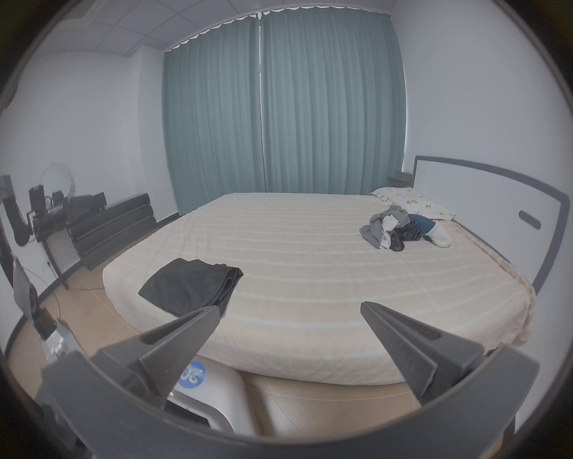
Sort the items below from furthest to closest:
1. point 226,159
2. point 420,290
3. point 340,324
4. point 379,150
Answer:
point 226,159, point 379,150, point 420,290, point 340,324

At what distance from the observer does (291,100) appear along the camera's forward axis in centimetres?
143.4

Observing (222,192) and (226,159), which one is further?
(222,192)

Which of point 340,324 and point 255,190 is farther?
point 255,190

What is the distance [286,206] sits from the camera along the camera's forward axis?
1158 millimetres

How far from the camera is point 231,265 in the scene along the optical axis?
530 millimetres

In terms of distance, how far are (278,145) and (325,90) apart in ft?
2.72

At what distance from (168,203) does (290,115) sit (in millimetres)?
2217

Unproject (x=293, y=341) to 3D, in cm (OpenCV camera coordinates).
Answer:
(1.5, 24.3, 29.1)

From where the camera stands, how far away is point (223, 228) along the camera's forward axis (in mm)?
816

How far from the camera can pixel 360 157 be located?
1589mm

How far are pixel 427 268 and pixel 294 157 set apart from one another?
65.96 inches

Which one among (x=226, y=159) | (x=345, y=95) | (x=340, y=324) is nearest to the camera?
(x=340, y=324)

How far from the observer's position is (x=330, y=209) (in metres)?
1.06

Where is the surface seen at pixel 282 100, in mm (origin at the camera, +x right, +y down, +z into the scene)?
(-46, -1462, 1443)

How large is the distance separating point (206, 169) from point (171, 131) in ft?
2.97

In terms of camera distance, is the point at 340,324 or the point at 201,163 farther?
the point at 201,163

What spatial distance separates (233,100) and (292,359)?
2.33 meters

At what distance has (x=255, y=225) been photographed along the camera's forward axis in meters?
0.84

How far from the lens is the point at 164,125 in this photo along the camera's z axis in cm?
171.1

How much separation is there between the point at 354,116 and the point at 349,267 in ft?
5.67

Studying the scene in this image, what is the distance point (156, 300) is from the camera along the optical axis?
355 millimetres

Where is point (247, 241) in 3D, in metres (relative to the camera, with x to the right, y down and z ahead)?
(-0.174, 0.053, 0.685)
